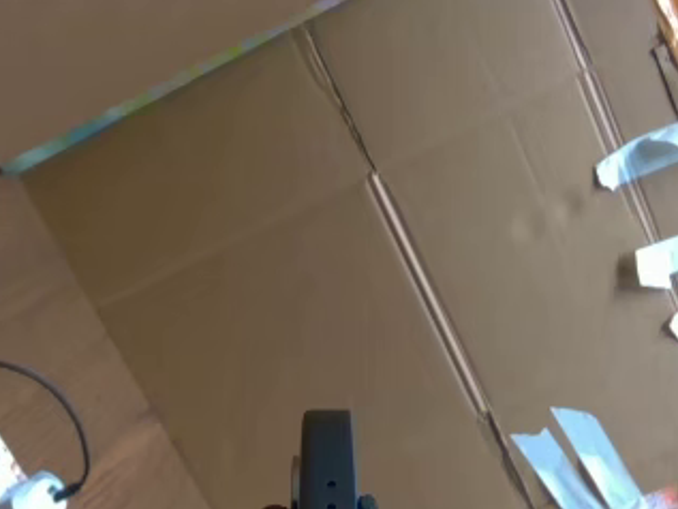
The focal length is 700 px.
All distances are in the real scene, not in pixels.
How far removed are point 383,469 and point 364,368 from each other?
0.157 metres

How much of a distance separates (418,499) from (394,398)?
162mm

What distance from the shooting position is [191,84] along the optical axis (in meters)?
0.935

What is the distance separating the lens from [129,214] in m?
0.970

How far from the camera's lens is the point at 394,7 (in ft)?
2.964

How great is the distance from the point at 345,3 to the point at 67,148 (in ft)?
1.383

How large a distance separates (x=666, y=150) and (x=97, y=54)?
700 millimetres

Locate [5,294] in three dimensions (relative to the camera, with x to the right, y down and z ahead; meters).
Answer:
(-0.390, 0.047, 0.811)

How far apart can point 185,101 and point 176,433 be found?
1.555ft

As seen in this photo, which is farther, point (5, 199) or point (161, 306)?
point (161, 306)

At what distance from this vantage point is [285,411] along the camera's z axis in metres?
0.998

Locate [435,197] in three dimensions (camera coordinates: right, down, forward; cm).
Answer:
(12.8, -7.5, 93.8)

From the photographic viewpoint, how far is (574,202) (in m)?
0.929

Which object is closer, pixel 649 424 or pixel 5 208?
pixel 5 208

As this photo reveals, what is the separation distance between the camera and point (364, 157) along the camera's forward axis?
36.82 inches

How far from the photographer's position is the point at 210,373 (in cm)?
99.6

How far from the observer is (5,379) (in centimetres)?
73.9

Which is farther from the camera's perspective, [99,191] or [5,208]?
[99,191]

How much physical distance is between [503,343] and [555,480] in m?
0.224

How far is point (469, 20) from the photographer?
900 mm

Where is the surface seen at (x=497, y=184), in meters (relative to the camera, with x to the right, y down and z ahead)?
(0.210, -0.091, 0.931)
